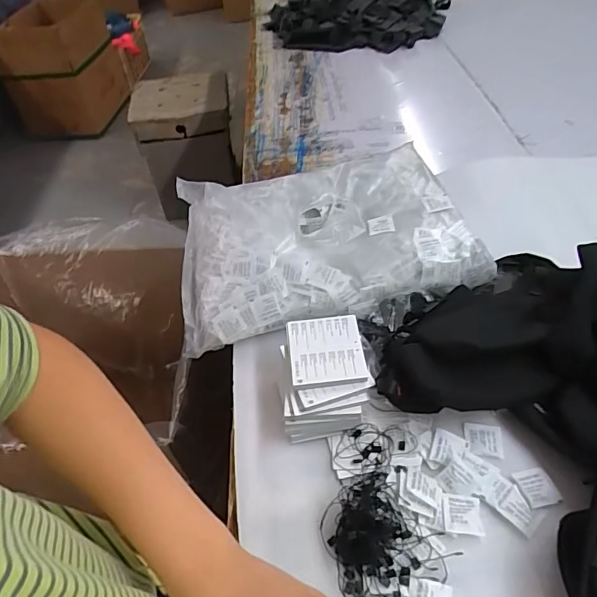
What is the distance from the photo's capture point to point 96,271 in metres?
1.14

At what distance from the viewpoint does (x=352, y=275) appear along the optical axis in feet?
2.28

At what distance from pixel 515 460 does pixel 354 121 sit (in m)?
0.93

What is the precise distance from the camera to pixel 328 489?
0.54 m

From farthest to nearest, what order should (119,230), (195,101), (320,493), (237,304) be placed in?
(195,101)
(119,230)
(237,304)
(320,493)

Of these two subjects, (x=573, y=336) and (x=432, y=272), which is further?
(x=432, y=272)

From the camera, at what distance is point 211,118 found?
1.92 m

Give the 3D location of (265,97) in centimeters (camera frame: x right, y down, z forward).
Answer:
(-9.5, -57.5, 136.2)

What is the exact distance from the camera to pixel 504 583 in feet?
1.54

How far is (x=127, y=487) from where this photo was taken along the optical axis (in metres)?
0.32

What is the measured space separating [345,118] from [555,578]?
3.520 ft

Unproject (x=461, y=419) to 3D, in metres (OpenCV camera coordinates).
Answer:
(0.202, 0.150, 0.590)

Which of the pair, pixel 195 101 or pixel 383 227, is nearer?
pixel 383 227

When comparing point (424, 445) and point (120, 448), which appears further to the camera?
point (424, 445)

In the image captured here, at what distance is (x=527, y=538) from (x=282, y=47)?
1696 millimetres

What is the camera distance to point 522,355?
0.57 meters

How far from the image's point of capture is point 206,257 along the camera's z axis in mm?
753

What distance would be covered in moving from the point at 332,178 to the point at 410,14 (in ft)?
3.95

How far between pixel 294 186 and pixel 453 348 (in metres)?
0.43

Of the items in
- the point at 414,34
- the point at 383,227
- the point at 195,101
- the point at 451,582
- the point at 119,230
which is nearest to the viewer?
the point at 451,582

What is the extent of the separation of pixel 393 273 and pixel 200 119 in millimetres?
1503

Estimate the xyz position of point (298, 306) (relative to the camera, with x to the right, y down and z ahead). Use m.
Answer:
(-0.001, 0.012, 0.675)

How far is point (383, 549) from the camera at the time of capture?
1.578ft
